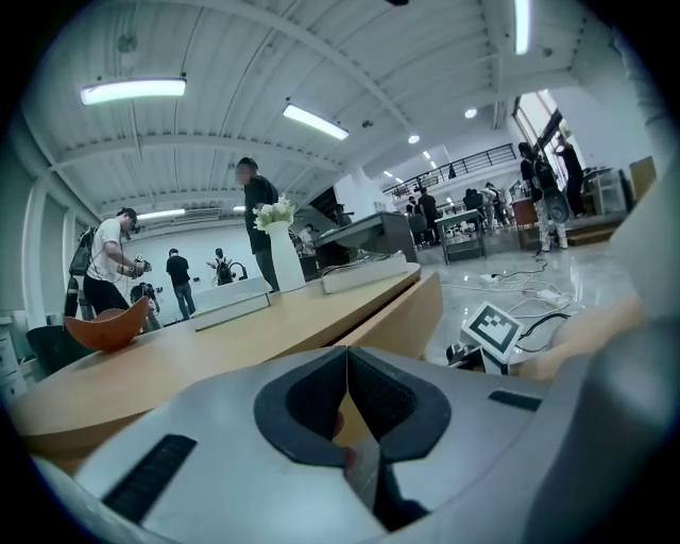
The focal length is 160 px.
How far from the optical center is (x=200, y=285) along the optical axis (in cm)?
343.2

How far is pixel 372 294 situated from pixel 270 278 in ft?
3.780

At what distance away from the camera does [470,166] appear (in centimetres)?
310.5

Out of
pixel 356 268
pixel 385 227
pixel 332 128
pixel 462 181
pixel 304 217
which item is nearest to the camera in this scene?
pixel 356 268

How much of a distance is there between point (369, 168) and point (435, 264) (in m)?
2.844

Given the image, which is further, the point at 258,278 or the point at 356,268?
the point at 258,278

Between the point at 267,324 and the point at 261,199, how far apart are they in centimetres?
119.2

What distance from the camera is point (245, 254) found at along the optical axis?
4.288 meters

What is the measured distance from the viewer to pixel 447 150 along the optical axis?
310.6cm

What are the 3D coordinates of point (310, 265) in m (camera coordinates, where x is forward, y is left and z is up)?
(2.062, 0.430, 0.055)

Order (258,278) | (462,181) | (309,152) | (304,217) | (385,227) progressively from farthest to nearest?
1. (304,217)
2. (462,181)
3. (309,152)
4. (258,278)
5. (385,227)

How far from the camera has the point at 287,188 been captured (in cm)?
385.9

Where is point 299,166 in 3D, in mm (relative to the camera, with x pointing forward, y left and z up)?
(3206, 1014, 2344)

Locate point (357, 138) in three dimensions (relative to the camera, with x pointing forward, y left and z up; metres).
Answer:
(2.732, -0.280, 2.670)

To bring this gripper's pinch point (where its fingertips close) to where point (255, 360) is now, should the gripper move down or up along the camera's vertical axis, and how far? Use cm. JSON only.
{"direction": "down", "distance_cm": 2.6}

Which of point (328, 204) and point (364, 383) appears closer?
point (364, 383)

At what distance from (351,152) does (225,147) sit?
8.385 ft

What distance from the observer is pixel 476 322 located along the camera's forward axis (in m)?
0.152

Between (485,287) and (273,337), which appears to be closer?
(273,337)

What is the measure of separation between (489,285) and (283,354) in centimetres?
159.9

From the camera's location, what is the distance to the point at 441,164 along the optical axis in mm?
3511

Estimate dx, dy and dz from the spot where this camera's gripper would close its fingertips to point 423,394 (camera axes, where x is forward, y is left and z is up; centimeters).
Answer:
(-6.0, -2.3, 0.4)

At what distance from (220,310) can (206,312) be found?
2.6cm

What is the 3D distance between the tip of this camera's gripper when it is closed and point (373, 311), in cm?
9.6

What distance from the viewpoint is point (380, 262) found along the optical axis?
31.0 cm

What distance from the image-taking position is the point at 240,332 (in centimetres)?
18.0

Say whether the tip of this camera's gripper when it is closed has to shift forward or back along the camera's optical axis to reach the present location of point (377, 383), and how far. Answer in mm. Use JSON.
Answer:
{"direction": "back", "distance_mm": 39}
